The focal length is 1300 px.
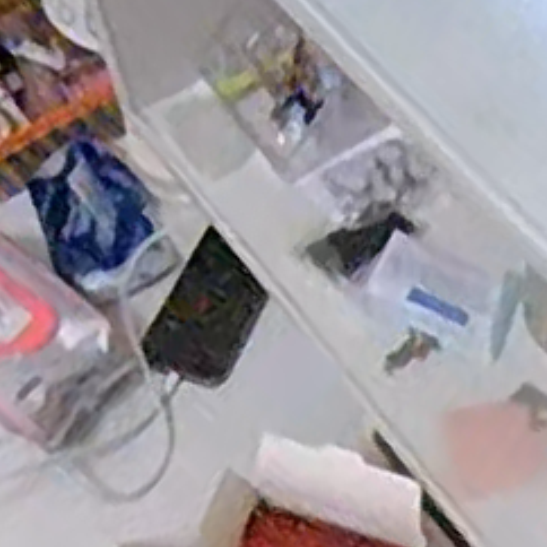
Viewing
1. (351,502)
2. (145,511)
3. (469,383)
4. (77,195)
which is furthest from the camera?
(77,195)

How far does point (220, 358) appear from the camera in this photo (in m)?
1.225

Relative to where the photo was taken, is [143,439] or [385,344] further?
[143,439]

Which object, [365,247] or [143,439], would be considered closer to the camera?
[365,247]

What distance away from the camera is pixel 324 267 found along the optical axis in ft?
2.810

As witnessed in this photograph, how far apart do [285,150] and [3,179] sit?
51.5 cm

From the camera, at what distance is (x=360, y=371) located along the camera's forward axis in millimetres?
800

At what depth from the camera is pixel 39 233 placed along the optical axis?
130.8 cm

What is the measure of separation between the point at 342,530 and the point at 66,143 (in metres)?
0.574

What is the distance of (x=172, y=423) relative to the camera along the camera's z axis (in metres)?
1.190

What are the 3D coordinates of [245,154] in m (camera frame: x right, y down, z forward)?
(-0.020, -0.084, 0.924)

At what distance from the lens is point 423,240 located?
0.836m

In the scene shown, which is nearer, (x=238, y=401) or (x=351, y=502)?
(x=351, y=502)

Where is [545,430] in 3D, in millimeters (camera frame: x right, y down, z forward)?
(160, 93, 765)

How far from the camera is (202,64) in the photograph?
0.946 meters

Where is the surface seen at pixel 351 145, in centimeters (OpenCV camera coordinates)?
(5.4, -8.8, 89.7)

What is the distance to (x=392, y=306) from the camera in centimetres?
81.3

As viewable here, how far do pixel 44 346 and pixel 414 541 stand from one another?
15.62 inches

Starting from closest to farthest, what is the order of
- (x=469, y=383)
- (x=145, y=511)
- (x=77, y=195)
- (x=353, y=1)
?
(x=353, y=1), (x=469, y=383), (x=145, y=511), (x=77, y=195)

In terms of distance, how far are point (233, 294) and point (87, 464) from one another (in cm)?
20.5

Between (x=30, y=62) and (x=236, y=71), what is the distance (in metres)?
0.571

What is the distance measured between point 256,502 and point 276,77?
0.301m

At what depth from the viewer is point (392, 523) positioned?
907 mm
